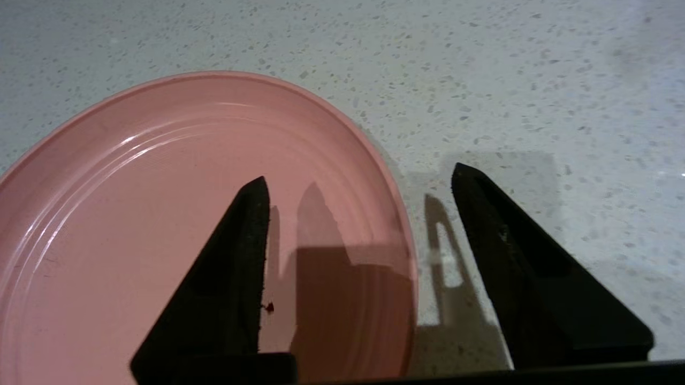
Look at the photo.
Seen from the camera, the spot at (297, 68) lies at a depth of 20.1 cm.
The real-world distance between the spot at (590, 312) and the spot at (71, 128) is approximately 22.6 cm.
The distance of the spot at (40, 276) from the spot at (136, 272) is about 5.3 cm.
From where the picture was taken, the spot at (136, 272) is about 16.8 cm away.
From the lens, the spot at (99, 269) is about 17.2 cm away.
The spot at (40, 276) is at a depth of 17.4 cm.
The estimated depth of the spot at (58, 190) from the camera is 18.3 cm.
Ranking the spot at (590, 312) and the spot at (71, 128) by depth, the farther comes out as the spot at (71, 128).
